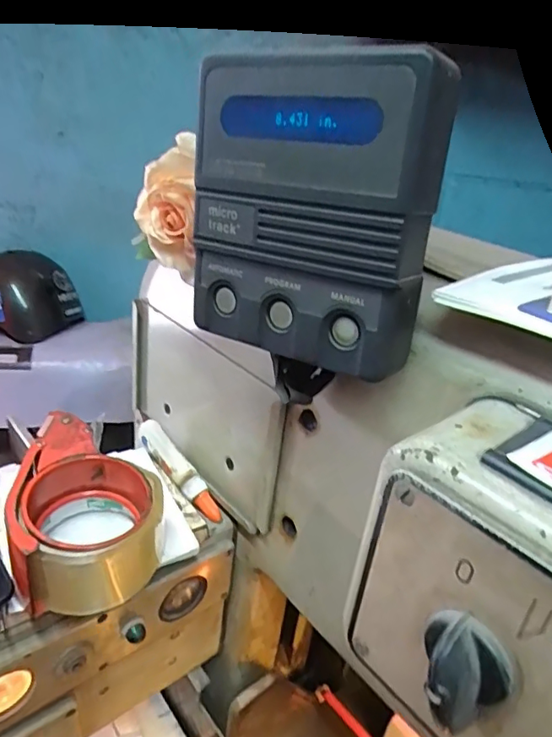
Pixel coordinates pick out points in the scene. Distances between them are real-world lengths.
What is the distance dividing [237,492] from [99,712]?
0.210 m

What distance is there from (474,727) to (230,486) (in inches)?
11.71

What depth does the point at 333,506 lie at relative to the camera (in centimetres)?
35.9

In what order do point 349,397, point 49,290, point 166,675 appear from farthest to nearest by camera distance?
point 49,290 > point 166,675 > point 349,397

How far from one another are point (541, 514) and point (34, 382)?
93.0 cm

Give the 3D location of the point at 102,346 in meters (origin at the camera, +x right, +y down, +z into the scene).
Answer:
(-0.315, -0.039, 0.979)

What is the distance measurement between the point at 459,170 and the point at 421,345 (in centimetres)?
92.9

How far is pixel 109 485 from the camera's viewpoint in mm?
388

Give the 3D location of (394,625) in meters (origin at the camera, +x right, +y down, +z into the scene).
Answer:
(0.051, 0.109, 0.230)

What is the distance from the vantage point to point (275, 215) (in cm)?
26.2

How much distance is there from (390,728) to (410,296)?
522 millimetres

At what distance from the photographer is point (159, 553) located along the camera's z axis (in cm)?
37.2

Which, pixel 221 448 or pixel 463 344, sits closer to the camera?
pixel 463 344

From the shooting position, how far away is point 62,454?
0.379 m

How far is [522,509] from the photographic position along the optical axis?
179 millimetres

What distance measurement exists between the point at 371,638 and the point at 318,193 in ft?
0.668

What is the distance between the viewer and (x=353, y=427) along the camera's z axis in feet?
1.089

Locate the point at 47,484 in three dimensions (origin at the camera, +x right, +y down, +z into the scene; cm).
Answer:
(-15.9, 8.1, 37.5)

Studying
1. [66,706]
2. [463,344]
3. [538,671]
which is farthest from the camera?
[66,706]

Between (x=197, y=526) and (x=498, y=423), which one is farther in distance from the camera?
(x=197, y=526)

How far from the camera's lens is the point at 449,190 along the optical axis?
1.101 m

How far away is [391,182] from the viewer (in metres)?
0.229

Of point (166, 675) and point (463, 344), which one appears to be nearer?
point (463, 344)
